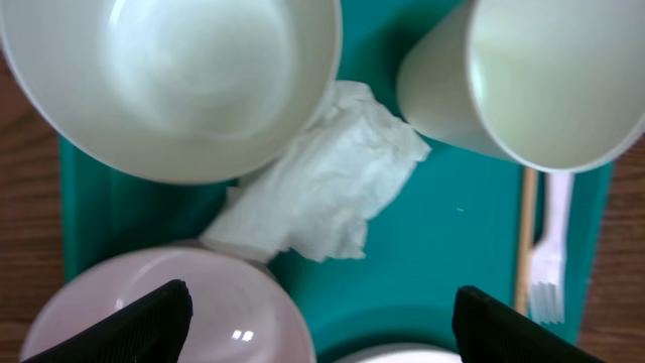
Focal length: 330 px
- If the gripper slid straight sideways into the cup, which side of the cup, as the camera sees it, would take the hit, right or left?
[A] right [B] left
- [B] left
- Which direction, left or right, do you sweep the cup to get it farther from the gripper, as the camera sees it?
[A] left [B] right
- [B] right
